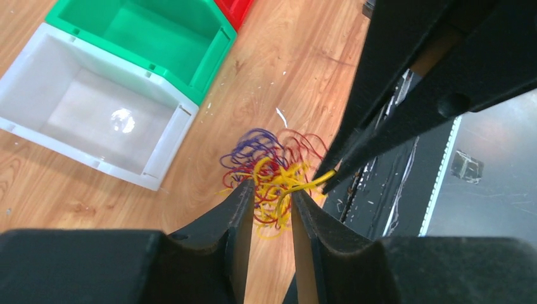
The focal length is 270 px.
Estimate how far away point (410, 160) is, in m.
0.434
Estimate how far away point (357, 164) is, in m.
0.123
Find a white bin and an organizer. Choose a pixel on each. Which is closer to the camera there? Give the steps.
White bin: at (86, 104), depth: about 36.0 cm
Organizer: at (172, 36), depth: about 39.7 cm
Depths: 36.0 < 39.7
Answer: white bin
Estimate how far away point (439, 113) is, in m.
0.090
